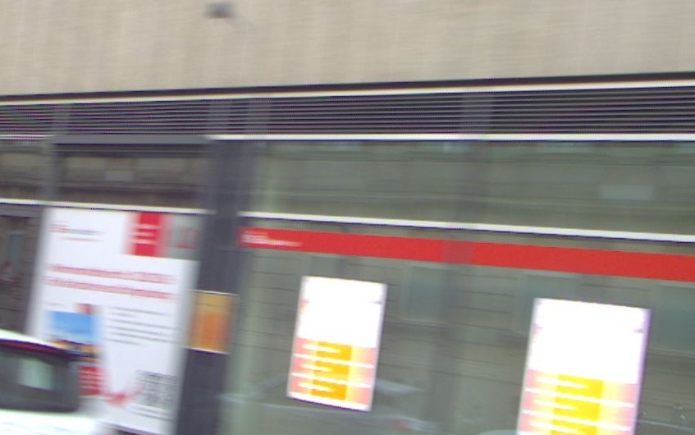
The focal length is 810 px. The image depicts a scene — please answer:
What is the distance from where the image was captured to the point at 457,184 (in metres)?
8.43

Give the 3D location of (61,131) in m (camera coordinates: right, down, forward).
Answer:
(-3.51, -1.02, 9.79)

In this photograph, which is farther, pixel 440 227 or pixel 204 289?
pixel 204 289

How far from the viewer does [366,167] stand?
29.2 ft

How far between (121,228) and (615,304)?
5.26 meters

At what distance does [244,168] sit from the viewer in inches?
342

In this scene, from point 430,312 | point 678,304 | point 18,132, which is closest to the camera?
point 678,304

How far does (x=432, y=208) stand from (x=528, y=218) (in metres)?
0.96

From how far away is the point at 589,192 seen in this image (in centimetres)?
792

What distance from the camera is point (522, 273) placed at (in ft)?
26.2

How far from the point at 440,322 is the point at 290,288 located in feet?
5.75

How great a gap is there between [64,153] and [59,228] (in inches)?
36.3

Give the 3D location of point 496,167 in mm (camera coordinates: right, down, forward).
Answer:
(1429, -437, 8340)

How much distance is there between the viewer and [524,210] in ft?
26.5

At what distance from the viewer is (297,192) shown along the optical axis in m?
9.14

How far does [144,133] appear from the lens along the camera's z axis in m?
9.22

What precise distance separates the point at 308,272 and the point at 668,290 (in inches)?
139

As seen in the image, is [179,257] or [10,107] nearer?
[179,257]

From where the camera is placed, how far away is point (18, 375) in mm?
4374

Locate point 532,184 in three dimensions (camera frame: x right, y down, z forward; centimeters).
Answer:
(174, -28, 815)

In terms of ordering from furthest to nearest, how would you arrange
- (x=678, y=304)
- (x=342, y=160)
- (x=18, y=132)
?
(x=18, y=132), (x=342, y=160), (x=678, y=304)

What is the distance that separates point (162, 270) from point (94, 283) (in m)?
0.96

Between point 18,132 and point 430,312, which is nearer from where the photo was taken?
point 430,312
